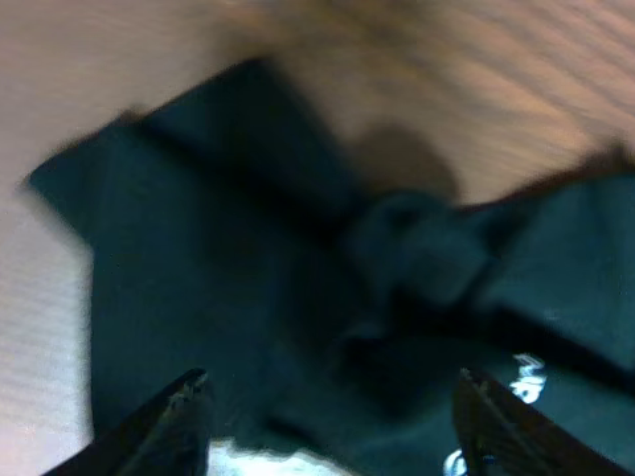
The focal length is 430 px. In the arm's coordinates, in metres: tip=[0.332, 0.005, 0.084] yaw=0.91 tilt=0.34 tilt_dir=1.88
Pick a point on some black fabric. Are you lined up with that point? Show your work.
Black fabric: pixel (295, 284)
Going straight down, the gripper lands at: (296, 295)
Gap right in the image ≈ 0.000 m
Gap up in the image ≈ 0.004 m
Image right, in the arm's axes = (cos(yaw), sin(yaw)) = (cos(0.91), sin(0.91)) = (0.614, 0.790)
Image up, in the arm's axes = (-sin(yaw), cos(yaw)) = (-0.790, 0.614)
Move = gap right × image right + gap up × image up = 0.000 × (0.614, 0.790) + 0.004 × (-0.790, 0.614) = (-0.003, 0.002) m
New position = tip + move = (0.332, 0.005) + (-0.003, 0.002) = (0.329, 0.007) m
Distance to move = √((-0.003)² + 0.002²) = 0.004 m
Lined up (within 0.02 m)? 0.004 < 0.02, so yes
